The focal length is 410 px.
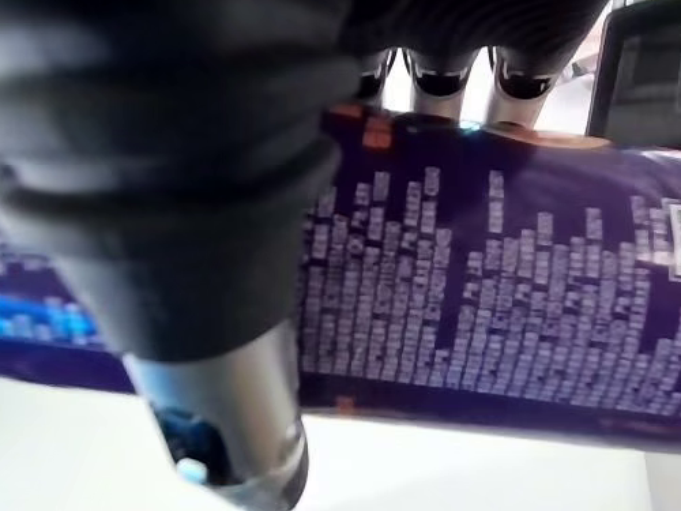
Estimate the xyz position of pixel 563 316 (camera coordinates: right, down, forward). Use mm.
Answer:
(44, 12, 80)

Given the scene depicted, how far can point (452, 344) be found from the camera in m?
0.082

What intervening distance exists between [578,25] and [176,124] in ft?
0.247

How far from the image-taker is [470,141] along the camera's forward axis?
0.279 feet

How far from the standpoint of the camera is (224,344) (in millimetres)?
63

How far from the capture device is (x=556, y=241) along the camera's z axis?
3.13 inches

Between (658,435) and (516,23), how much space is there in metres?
0.092

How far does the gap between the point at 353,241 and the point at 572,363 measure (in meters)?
0.051

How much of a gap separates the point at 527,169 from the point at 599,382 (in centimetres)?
4.7

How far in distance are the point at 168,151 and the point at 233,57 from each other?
0.042 ft

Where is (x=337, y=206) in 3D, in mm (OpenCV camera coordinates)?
(-1, -9, 79)

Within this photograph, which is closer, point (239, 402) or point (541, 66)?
point (239, 402)

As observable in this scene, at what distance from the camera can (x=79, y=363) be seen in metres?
0.087

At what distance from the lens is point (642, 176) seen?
8.5 cm

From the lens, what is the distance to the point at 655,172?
3.37 inches

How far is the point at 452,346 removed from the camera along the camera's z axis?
8.2cm

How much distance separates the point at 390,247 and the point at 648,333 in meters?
0.055

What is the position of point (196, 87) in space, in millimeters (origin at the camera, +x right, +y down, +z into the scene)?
(-15, -18, 44)

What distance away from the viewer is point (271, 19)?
0.147 feet
